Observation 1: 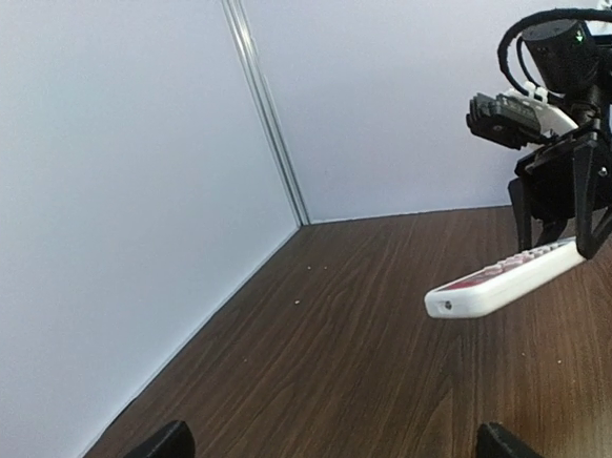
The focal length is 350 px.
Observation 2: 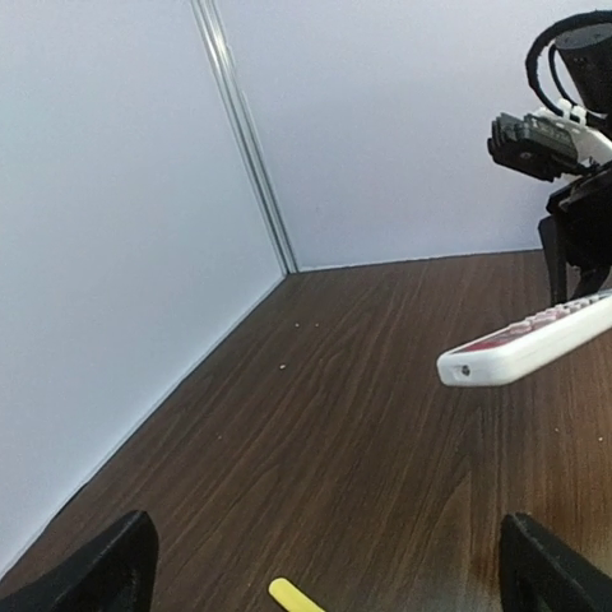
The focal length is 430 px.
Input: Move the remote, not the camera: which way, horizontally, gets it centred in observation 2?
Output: Left.
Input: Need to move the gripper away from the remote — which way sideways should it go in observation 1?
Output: Left.
